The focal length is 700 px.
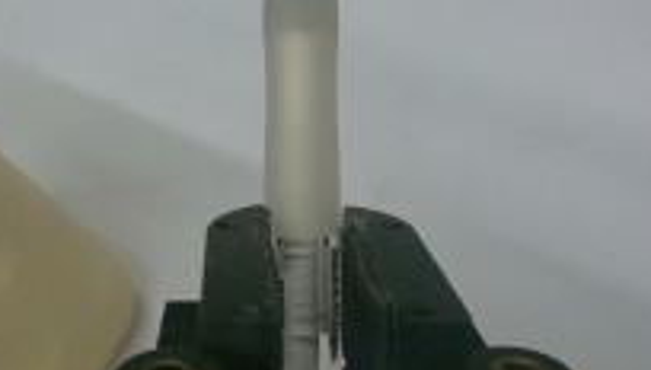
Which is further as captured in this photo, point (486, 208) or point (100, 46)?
point (100, 46)

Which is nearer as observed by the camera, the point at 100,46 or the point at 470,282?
the point at 470,282

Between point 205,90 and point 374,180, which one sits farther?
point 205,90

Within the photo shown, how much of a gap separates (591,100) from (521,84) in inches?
0.80

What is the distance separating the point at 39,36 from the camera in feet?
0.892

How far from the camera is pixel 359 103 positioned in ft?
0.750

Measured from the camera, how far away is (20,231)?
0.464ft

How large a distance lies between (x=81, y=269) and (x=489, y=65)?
139 mm

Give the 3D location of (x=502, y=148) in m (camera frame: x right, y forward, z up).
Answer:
(0.051, 0.213, 0.010)

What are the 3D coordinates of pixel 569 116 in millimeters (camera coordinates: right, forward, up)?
(70, 214, 20)

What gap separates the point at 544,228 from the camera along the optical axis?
199mm

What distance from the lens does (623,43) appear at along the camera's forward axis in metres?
0.221

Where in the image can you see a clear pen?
[301,116]

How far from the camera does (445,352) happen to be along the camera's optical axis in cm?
7.4

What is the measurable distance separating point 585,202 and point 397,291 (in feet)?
0.447

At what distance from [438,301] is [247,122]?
16.4 centimetres

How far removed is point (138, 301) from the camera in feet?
0.689

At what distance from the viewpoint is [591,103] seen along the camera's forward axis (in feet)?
0.703
